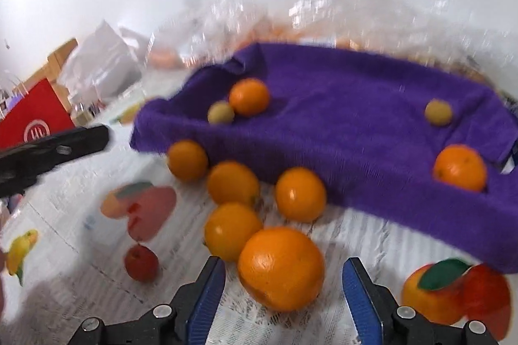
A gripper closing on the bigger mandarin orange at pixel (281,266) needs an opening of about 3.8 cm.
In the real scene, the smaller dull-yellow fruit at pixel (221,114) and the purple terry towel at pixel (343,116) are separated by 11.3 cm, point to point.
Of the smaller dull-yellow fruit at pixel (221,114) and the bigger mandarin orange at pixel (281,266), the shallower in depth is the bigger mandarin orange.
